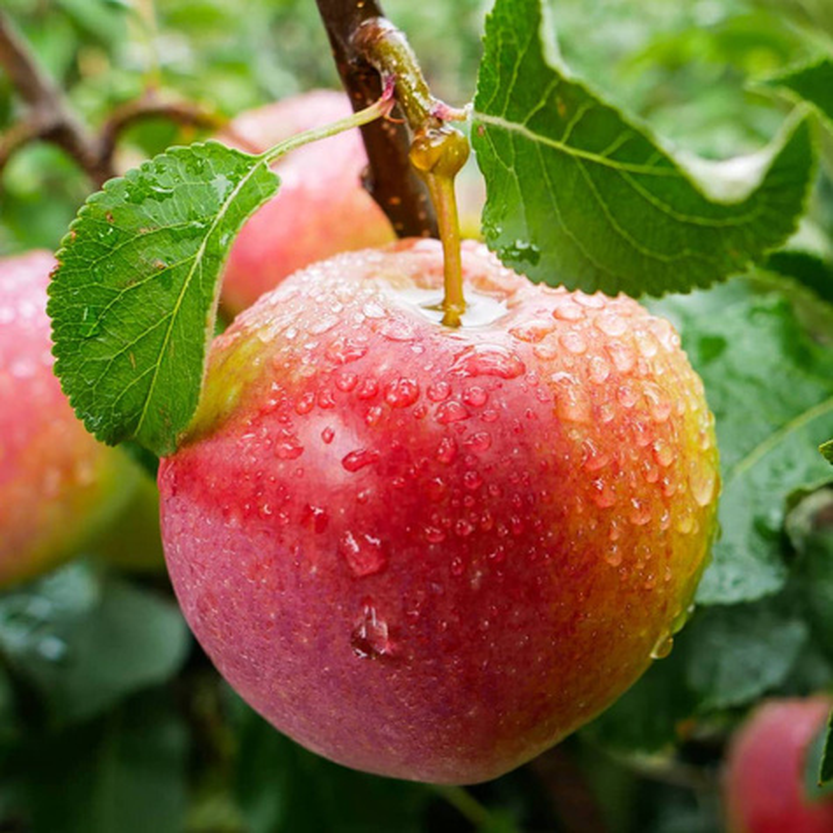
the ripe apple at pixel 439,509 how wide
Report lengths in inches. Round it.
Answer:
3 in
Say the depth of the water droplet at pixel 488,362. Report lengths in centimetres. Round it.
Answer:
20 cm
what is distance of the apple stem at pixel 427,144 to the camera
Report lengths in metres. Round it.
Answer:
0.20 m
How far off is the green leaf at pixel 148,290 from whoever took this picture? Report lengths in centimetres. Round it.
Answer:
21 cm
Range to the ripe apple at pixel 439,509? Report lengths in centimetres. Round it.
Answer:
20 cm
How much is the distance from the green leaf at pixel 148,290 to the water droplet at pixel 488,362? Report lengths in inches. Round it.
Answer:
2 in
